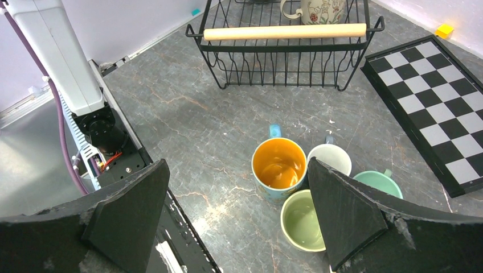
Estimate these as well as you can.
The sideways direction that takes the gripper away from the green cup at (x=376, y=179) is left.
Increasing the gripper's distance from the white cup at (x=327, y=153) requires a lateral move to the left.
